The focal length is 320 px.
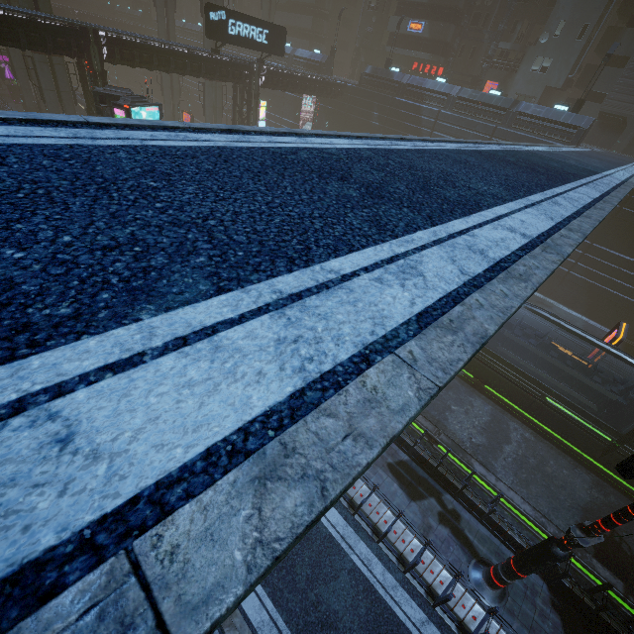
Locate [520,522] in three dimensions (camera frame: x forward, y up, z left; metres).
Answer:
(14.36, -9.31, -9.22)

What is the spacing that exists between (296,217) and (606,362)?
102 feet

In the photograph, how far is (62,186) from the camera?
2340 mm

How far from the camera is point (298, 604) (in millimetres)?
9984

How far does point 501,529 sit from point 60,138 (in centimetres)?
1684

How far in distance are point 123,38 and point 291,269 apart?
114 ft

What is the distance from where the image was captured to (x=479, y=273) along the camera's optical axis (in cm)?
268

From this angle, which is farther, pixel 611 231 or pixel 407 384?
pixel 611 231

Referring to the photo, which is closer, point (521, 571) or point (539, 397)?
point (521, 571)

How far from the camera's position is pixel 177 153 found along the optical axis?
3510 mm

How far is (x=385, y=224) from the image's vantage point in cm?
306

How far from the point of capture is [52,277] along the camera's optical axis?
61.6 inches

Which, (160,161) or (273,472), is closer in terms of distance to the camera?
(273,472)

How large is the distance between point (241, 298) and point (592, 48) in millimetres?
60330

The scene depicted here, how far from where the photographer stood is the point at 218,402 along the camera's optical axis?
1.23m

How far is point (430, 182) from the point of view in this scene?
4.84 meters

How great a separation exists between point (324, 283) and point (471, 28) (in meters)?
51.0

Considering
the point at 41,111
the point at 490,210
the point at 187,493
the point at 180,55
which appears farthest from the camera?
the point at 41,111

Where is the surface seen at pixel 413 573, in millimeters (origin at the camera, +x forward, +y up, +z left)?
(11086, -8955, -3378)

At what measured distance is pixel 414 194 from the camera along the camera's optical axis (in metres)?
4.12

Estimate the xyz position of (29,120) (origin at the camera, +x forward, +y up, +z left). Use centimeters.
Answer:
(337, 209, 306)

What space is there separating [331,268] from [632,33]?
1963 inches

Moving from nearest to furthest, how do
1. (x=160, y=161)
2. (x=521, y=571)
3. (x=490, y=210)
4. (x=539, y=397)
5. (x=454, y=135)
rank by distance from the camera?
(x=160, y=161), (x=490, y=210), (x=521, y=571), (x=539, y=397), (x=454, y=135)
